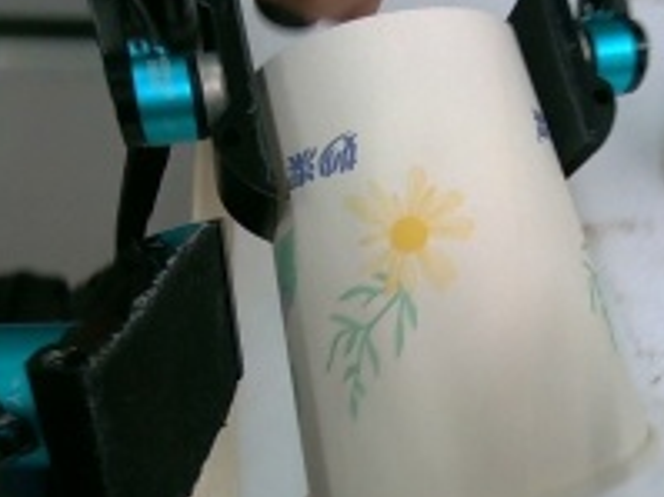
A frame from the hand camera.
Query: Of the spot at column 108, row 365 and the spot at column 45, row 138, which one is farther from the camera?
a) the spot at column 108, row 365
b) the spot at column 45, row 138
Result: b
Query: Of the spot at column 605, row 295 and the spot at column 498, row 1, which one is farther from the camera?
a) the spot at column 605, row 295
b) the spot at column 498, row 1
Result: b
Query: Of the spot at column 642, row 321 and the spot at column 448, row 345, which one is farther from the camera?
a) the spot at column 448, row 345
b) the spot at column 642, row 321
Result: b
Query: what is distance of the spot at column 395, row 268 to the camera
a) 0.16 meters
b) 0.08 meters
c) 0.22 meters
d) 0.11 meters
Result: d
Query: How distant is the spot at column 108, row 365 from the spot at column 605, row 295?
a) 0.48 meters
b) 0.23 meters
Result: b
